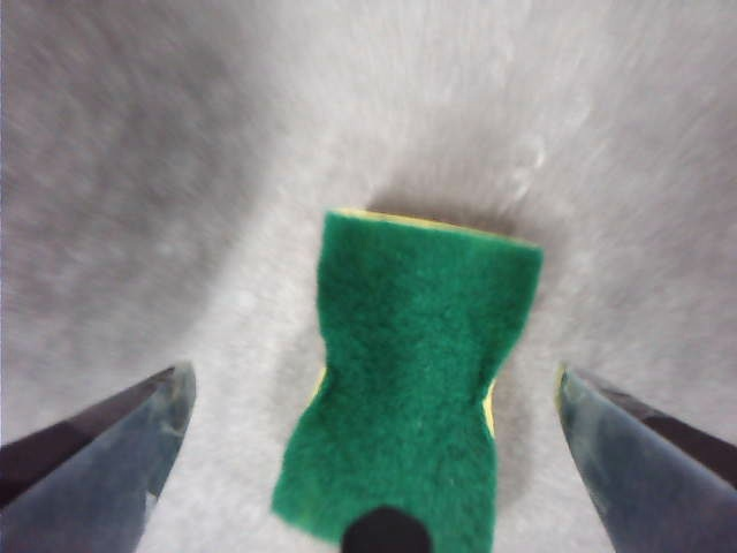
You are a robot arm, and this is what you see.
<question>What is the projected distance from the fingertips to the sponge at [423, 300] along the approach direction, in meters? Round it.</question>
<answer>0.02 m</answer>
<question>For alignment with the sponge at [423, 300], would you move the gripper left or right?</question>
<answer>right</answer>
